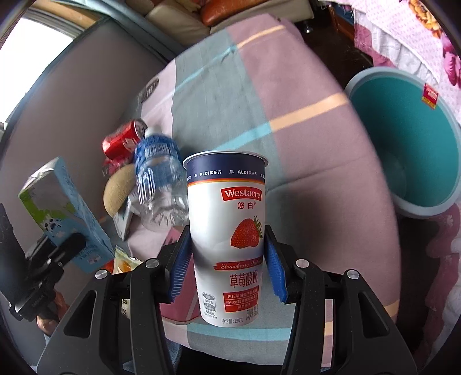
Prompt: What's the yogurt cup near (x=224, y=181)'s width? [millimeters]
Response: Maybe 44 millimeters.

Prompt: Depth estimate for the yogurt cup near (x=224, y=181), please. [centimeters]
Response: It's about 9.8 centimeters away.

